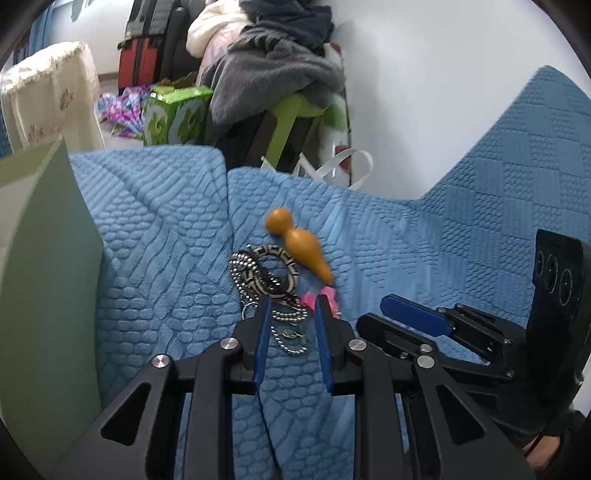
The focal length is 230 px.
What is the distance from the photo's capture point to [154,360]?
62 mm

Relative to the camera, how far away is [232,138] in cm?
66.7

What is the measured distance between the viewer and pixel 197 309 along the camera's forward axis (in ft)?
0.50

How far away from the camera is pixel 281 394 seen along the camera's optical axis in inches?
5.47

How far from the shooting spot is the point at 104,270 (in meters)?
0.14

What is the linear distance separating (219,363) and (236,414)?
9.5cm

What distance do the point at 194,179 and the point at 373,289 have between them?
0.23 meters

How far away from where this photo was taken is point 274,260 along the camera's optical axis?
0.20 m

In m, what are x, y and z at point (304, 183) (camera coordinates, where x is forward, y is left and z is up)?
(0.293, -0.016, 0.079)

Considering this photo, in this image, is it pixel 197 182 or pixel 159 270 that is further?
pixel 197 182

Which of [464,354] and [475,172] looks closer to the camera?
[464,354]

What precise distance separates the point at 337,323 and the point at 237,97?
0.54m

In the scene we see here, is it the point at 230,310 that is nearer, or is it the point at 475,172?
the point at 230,310

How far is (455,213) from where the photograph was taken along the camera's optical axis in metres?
0.33

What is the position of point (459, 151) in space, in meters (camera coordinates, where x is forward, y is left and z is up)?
(0.371, -0.369, 0.203)

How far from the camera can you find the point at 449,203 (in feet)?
1.10

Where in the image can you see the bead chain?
[289, 317]

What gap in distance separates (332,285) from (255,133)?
639mm
